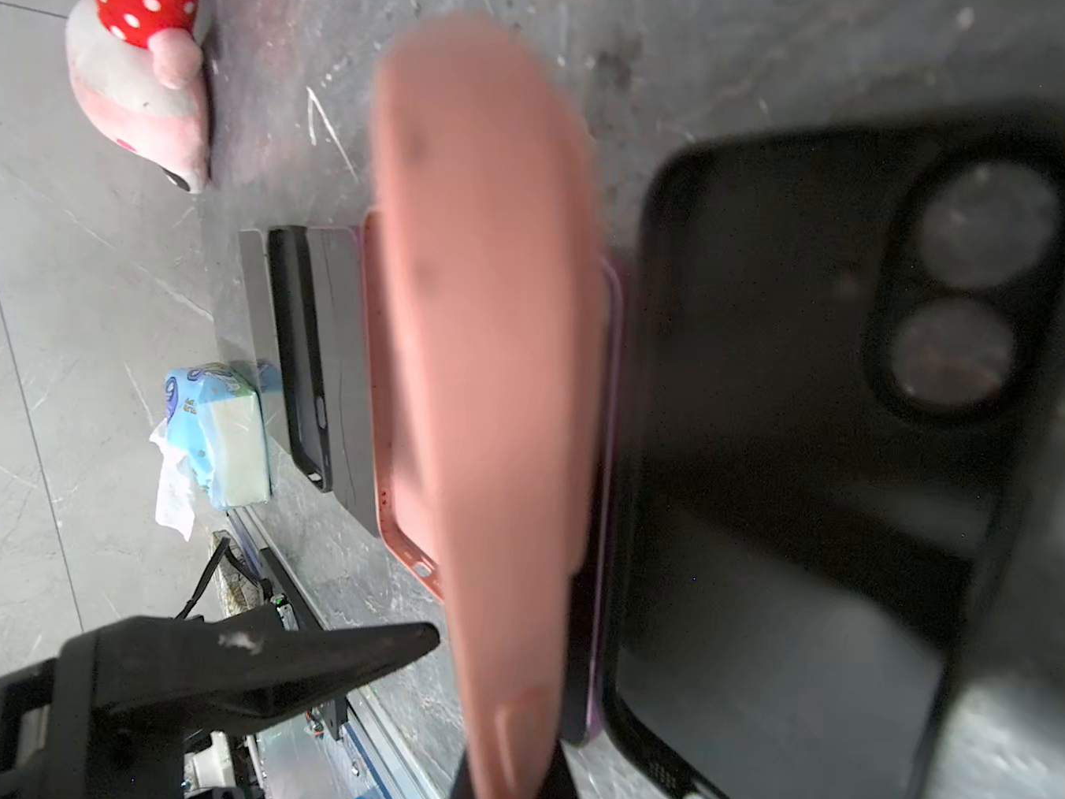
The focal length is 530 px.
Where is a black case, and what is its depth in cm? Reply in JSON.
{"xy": [795, 214], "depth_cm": 10.1}
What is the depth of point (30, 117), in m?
0.516
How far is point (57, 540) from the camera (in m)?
0.615
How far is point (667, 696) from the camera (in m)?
0.148
